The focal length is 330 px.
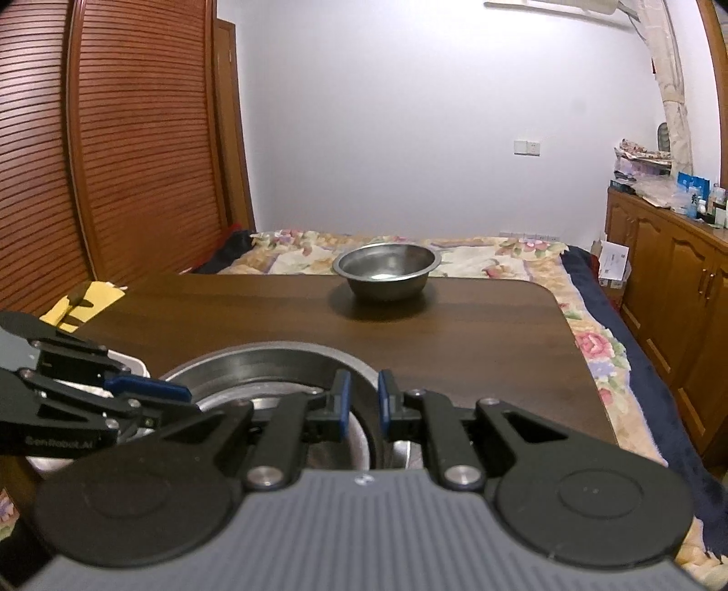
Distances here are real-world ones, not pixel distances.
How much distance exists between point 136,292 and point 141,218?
632 millimetres

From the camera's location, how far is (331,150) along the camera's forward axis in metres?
2.03

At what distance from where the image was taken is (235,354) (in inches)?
7.78

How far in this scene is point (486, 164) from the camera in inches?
71.94

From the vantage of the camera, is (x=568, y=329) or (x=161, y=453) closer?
(x=161, y=453)

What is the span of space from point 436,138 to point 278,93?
1111 mm

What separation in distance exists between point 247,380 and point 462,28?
7.246 feet

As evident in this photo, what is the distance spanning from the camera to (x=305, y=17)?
64.29 inches

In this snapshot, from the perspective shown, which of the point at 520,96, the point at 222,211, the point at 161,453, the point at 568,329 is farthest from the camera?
the point at 520,96

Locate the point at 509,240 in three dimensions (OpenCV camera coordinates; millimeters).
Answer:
(590, -239, 1286)

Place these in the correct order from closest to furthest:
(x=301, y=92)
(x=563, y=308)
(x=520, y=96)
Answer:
(x=563, y=308) < (x=520, y=96) < (x=301, y=92)

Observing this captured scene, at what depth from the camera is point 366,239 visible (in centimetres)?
149.8

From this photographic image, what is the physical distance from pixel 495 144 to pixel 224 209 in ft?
5.08

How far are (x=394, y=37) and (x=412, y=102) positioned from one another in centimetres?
46.2

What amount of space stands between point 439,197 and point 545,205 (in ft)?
2.25

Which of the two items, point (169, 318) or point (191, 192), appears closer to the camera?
point (169, 318)

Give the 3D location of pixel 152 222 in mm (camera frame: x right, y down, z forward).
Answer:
(-745, -264, 982)

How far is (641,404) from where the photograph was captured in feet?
1.55

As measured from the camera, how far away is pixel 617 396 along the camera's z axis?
510mm

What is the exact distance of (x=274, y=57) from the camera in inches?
71.33

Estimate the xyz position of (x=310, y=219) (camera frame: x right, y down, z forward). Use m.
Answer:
(-0.387, -0.549, 2.280)

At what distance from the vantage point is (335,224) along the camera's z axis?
7.377ft

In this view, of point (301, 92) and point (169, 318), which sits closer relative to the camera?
point (169, 318)
